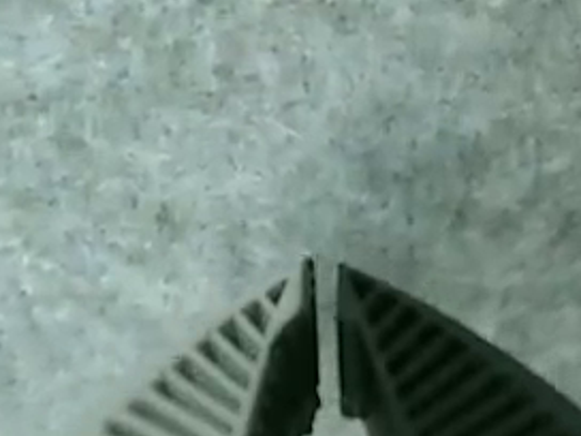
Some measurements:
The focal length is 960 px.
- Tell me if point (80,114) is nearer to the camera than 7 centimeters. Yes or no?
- No.
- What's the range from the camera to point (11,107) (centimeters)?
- About 14.0 centimeters.
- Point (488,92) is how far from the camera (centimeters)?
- About 13.7 centimeters.
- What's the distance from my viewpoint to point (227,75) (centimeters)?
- About 13.8 centimeters.
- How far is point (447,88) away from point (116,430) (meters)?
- About 0.068 meters.
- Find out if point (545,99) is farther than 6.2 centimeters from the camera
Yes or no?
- Yes.
